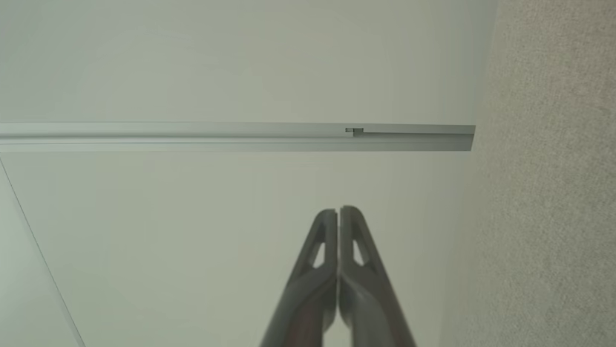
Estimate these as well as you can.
From the camera's viewpoint, the closer of point column 156, row 199 and point column 615, row 33 is point column 615, row 33.
Comparing point column 266, row 243 and point column 114, row 330, the more distant object is point column 114, row 330.
Comparing point column 356, row 18 with point column 328, row 176, the nearer to the camera is point column 356, row 18.
The camera is separated from point column 427, row 101 by 68.2 cm.
